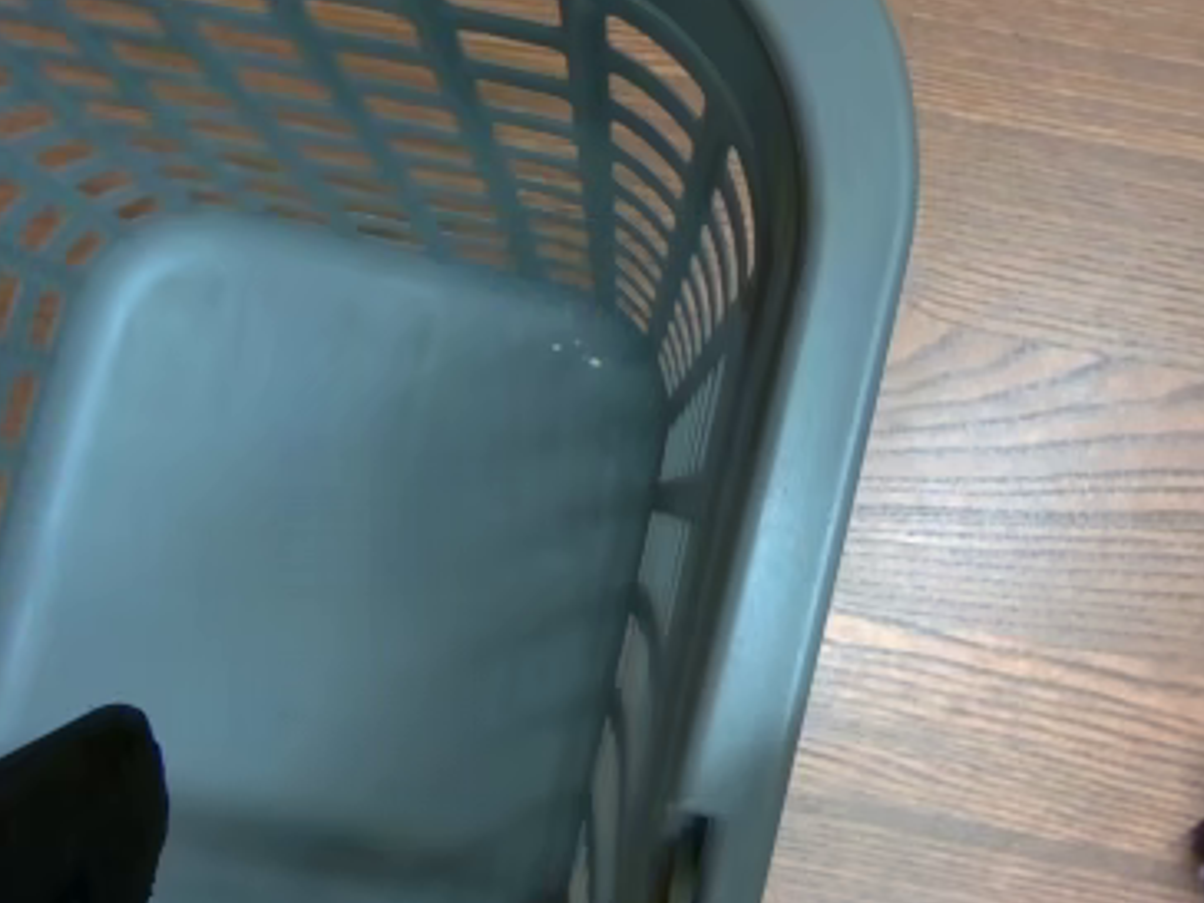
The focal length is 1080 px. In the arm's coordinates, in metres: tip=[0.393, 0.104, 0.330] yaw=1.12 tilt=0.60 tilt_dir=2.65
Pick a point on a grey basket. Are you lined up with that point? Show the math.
Grey basket: pixel (279, 153)
Where the gripper would land if lowered vertically: (690, 693)
Gap right in the picture: about -0.129 m
Gap up in the picture: about 0.140 m
Picture right, in the arm's axes = (cos(yaw), sin(yaw)) = (cos(1.12), sin(1.12)) = (0.436, 0.900)
Picture up, in the arm's axes = (-sin(yaw), cos(yaw)) = (-0.900, 0.436)
Move = gap right * picture right + gap up * picture up = -0.129 * (0.436, 0.900) + 0.140 * (-0.900, 0.436) = (-0.182, -0.055) m
Target = tip + move = (0.393, 0.104) + (-0.182, -0.055) = (0.211, 0.049) m
Length of the move = sqrt((-0.182)^2 + (-0.055)^2) = 0.190 m
Lined up (within 0.02 m)? 0.190 >= 0.02, so no
